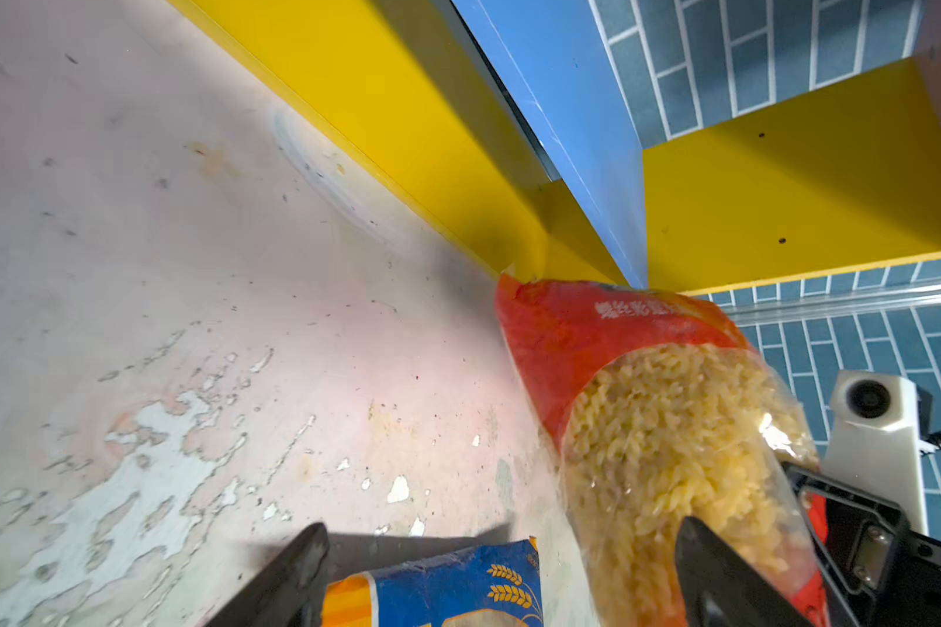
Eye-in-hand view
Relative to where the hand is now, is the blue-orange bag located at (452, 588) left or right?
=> Left.
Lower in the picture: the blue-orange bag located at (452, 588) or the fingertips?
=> The blue-orange bag located at (452, 588).
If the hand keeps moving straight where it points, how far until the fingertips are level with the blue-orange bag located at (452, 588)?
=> 10.5cm.
